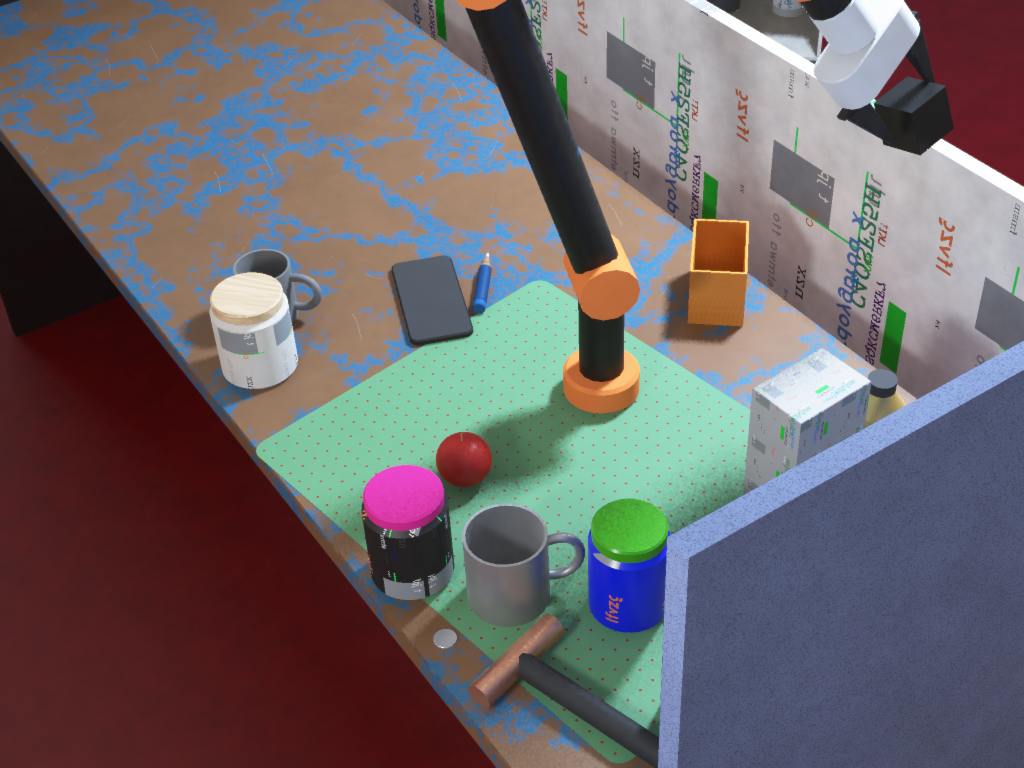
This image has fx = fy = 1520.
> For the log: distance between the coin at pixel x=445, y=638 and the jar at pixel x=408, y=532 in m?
0.11
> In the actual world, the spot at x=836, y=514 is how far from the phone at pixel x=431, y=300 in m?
0.98
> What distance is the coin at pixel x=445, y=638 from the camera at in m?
1.48
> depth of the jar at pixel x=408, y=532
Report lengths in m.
1.45
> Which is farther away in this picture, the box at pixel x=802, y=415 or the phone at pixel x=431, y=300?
phone
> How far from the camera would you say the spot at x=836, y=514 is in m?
0.95
